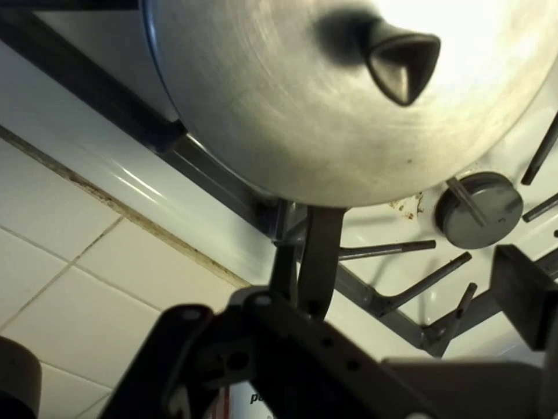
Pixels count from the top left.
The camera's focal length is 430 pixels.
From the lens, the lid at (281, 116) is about 163 millimeters away.
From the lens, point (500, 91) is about 156 millimeters away.
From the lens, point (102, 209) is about 290 millimeters away.
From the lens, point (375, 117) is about 162 millimeters away.
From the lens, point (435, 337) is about 413 millimeters away.
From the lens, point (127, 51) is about 251 millimeters away.
